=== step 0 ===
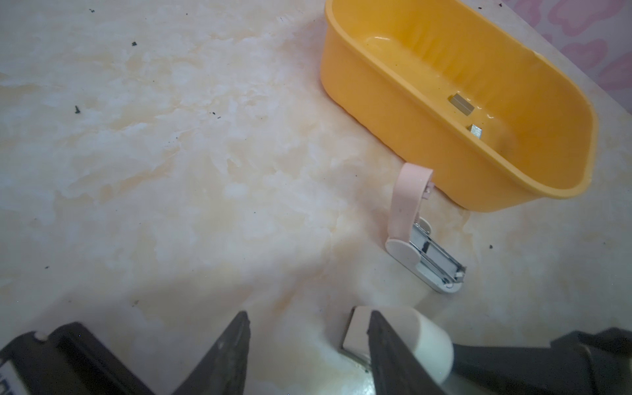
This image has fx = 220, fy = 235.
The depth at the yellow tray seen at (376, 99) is 19 cm.
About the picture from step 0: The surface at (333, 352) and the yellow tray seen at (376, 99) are 18 cm apart.
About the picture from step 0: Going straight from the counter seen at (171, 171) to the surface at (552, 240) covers 35 cm.
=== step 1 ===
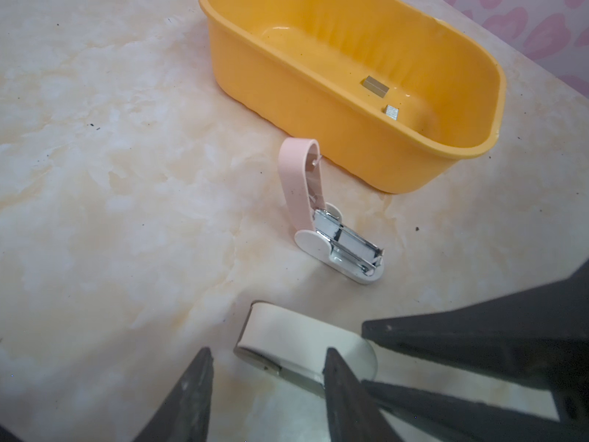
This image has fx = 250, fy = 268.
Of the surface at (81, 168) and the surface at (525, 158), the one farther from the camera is the surface at (525, 158).
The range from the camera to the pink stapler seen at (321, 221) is 17 cm.
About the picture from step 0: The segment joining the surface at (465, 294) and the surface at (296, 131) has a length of 19 cm.
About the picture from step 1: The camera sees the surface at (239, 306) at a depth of 15 cm.
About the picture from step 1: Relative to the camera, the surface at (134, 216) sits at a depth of 16 cm.
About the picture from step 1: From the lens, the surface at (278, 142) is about 22 cm away.
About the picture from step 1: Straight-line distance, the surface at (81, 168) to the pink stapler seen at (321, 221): 17 cm.
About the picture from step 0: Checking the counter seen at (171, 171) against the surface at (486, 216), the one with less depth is the counter seen at (171, 171).
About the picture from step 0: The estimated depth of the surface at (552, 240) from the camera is 22 cm.
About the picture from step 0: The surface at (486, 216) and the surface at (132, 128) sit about 32 cm from each other.
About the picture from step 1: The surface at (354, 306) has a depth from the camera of 17 cm.
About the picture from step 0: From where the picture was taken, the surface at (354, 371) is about 14 cm away.
